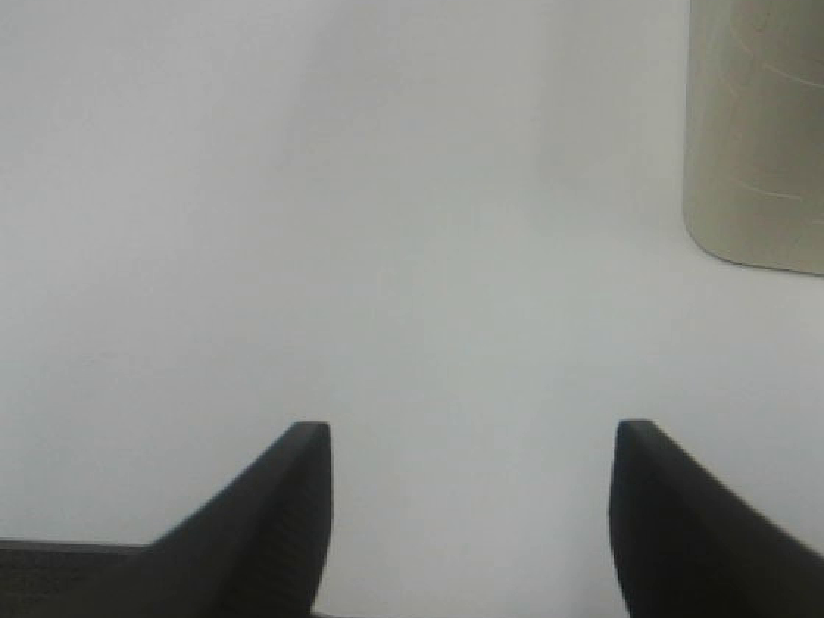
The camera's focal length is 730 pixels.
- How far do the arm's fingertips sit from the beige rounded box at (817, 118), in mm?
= 225
